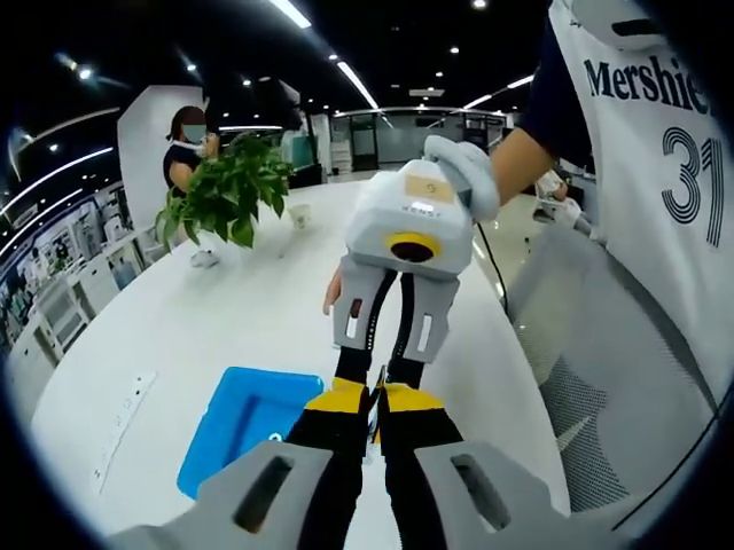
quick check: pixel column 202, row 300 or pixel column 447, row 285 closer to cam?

pixel column 447, row 285

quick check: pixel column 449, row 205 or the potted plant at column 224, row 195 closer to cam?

pixel column 449, row 205

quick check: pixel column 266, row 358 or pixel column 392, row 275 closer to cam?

pixel column 392, row 275

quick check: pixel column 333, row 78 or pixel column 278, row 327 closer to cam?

pixel column 278, row 327

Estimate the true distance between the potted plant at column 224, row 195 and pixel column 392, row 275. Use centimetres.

44.0 cm

